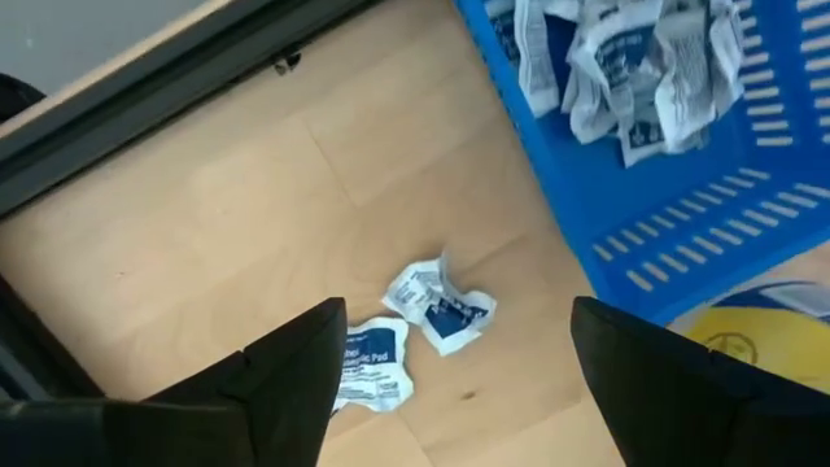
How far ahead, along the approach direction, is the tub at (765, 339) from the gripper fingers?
about 0.040 metres
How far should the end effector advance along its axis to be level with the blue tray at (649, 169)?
about 0.084 metres
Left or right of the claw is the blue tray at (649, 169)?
right
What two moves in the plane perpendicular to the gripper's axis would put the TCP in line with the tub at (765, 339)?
0.122 metres right, 0.035 metres down
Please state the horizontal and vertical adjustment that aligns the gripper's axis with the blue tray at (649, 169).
0.090 metres right, 0.022 metres up
